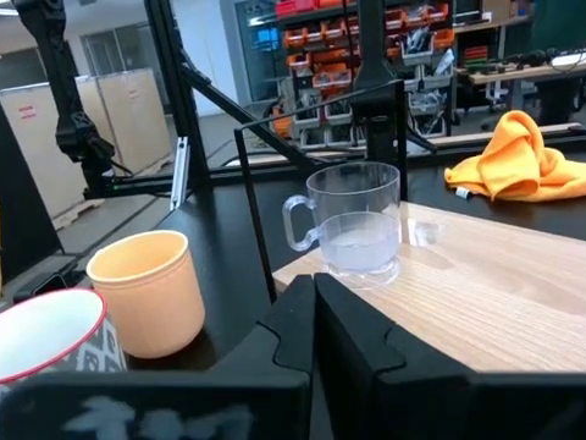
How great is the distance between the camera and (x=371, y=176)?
325 mm

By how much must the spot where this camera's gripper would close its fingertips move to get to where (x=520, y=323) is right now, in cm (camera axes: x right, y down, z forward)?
(13.8, 4.6, 14.5)

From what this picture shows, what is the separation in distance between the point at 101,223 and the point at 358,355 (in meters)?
3.337

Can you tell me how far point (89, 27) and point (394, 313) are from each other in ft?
16.748

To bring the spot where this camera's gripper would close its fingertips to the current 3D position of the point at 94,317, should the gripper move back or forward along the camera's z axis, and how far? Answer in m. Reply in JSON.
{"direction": "forward", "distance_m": 0.120}

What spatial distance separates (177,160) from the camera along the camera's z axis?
73.0 cm

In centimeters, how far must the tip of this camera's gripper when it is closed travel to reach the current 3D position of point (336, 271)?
22.7

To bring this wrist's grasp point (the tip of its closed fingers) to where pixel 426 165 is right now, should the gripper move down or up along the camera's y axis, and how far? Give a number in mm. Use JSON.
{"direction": "up", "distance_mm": 113}

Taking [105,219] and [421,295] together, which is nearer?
[421,295]

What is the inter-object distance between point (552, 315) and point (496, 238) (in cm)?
10.9

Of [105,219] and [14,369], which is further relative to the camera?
[105,219]

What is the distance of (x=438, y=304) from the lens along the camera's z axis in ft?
0.936

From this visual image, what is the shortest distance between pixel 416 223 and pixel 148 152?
138.42 inches

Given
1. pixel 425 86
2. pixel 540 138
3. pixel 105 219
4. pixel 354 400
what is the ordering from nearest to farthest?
pixel 354 400 < pixel 540 138 < pixel 425 86 < pixel 105 219

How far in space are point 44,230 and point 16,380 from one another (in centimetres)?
276.8

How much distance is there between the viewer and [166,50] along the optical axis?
0.681 m

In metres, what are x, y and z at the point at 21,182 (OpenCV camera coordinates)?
(-1.707, -0.235, 2.371)

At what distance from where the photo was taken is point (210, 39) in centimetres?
456.7

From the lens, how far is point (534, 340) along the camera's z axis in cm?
23.9

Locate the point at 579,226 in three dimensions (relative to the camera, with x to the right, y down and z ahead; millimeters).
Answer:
(309, 7, 439)

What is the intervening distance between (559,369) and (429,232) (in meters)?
0.182

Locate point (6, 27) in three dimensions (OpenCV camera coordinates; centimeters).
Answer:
(-256.5, -172.4, 336.8)

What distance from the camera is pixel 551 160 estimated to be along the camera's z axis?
56.9cm

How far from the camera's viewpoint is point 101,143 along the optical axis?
798 mm

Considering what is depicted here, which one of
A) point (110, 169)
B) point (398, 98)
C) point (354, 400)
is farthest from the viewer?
point (110, 169)

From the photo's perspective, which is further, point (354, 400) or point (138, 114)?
point (138, 114)

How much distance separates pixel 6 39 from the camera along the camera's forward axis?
336.3cm
